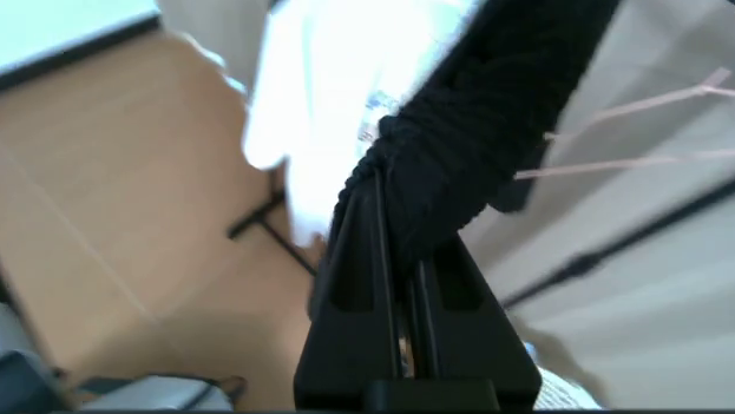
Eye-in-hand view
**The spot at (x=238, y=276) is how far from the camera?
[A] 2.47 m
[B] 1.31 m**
B

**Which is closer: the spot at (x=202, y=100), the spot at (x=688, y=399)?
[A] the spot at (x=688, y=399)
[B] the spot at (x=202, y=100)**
A

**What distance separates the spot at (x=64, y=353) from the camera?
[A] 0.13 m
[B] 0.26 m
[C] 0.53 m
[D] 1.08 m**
D

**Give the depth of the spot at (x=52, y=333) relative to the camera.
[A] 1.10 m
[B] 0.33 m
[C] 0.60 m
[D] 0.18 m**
A

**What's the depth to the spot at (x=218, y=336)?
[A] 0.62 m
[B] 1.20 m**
B

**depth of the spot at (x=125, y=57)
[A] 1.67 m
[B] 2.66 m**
A

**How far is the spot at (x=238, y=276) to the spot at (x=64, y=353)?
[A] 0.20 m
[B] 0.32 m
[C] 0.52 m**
C

